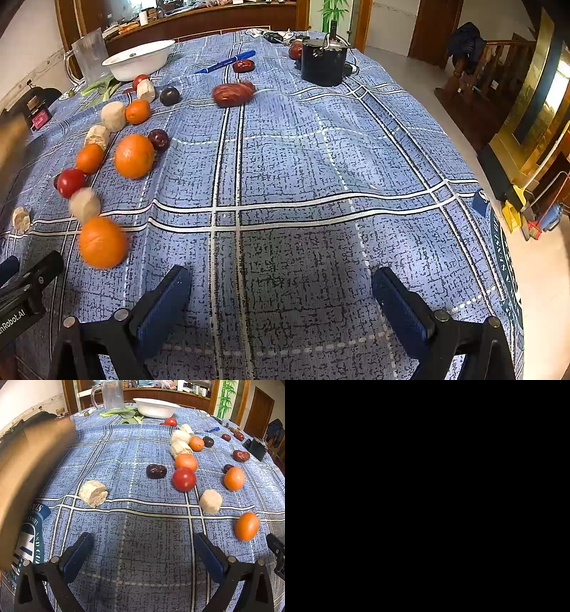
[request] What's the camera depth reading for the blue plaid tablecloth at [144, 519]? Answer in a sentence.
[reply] I'd estimate 12.3 cm.
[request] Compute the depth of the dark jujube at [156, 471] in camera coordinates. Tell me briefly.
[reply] About 15.0 cm from the camera.
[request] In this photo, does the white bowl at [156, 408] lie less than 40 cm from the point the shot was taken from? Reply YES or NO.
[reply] YES
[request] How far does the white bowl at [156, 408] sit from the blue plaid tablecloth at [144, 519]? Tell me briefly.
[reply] Around 30.7 cm.
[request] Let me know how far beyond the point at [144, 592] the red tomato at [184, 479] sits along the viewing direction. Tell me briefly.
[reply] Just about 4.8 cm.
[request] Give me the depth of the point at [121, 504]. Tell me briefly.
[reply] Estimated at 13.2 cm.
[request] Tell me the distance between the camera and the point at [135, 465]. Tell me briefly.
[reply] 17.7 cm.
